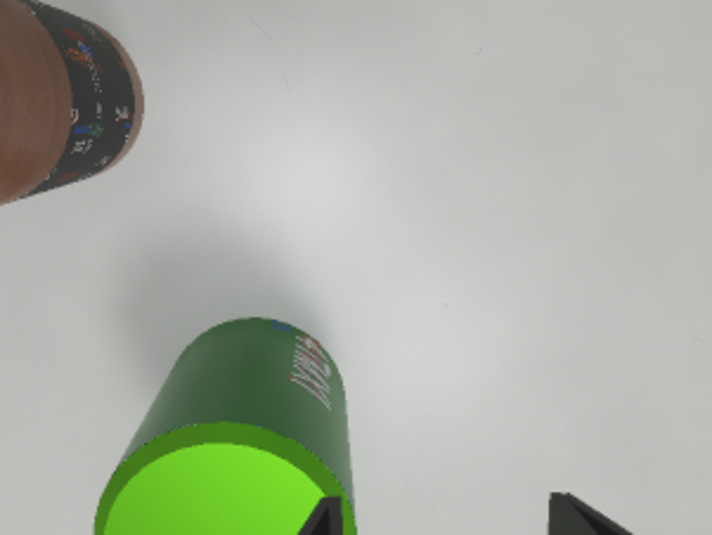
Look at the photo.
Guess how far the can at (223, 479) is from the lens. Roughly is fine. 0.19m
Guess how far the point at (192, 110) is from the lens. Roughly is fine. 0.28m
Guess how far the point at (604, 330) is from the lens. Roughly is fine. 0.30m
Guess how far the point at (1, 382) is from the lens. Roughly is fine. 0.30m
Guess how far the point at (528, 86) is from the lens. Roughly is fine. 0.28m
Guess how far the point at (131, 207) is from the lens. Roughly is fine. 0.29m
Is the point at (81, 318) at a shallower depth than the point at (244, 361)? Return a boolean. false
